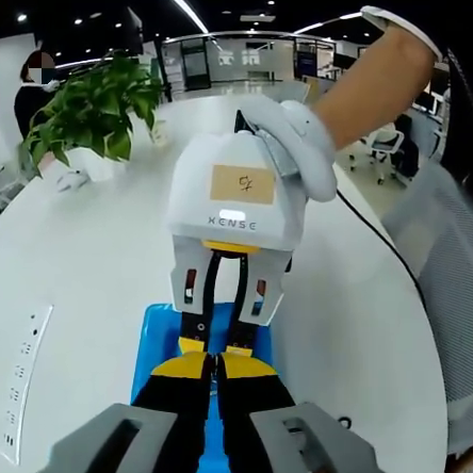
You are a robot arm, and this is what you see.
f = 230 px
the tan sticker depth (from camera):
3 in.
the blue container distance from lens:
9 in.
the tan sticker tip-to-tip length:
1 in.
